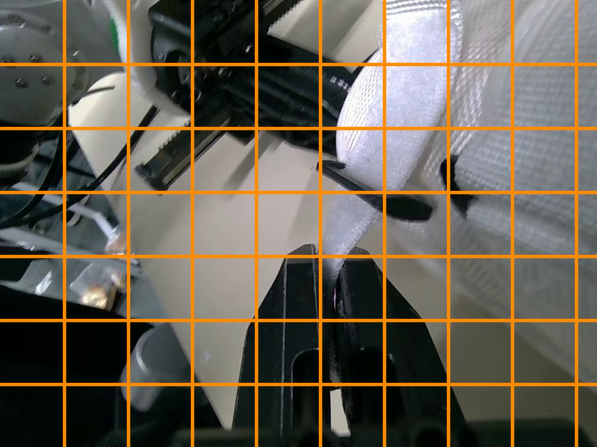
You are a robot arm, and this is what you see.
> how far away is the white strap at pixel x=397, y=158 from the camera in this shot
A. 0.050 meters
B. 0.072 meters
B. 0.072 meters
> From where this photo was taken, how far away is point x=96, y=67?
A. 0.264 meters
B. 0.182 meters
B. 0.182 meters
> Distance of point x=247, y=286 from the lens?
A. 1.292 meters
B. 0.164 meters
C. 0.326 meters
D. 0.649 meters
B. 0.164 meters
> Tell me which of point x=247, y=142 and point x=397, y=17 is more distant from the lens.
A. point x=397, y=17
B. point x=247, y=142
B. point x=247, y=142
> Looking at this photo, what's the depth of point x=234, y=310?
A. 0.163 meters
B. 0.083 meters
A. 0.163 meters
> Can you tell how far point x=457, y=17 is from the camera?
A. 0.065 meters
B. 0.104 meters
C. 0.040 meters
A. 0.065 meters
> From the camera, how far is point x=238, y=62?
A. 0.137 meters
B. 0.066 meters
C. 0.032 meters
A. 0.137 meters
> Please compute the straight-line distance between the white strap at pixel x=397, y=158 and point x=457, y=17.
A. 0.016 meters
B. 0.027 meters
B. 0.027 meters
